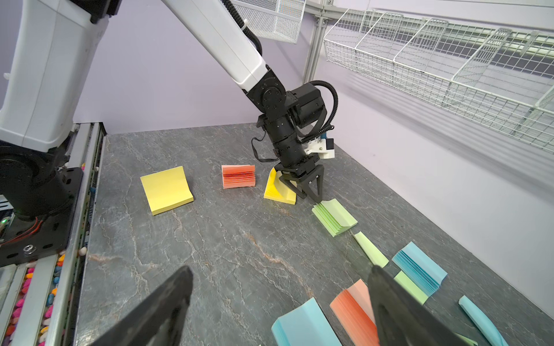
the thin light blue page at pixel column 301, row 328 depth along approach from the gripper tips (millimetres) ... 86
the thin light blue page at pixel column 301, row 328 vertical misalignment, end effector frame (millimetres; positive means up) ... -218
the thin light blue page at pixel column 301, row 328 sideways correction (millimetres; positive means right) ... +30
